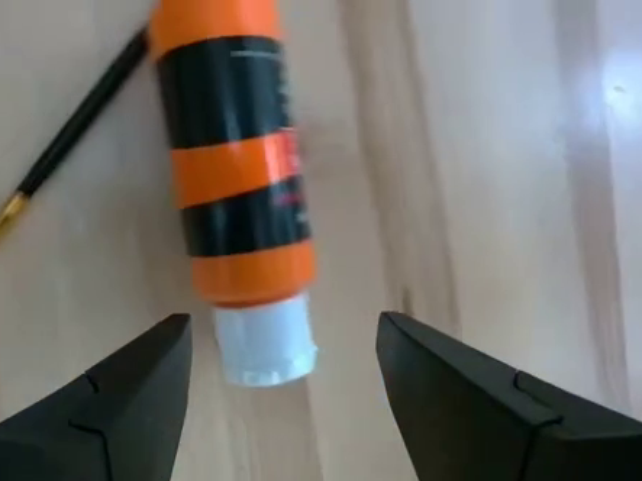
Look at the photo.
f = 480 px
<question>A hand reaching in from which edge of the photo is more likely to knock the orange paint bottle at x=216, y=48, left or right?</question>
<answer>left</answer>
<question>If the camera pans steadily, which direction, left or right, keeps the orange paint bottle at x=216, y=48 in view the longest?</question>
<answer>left</answer>
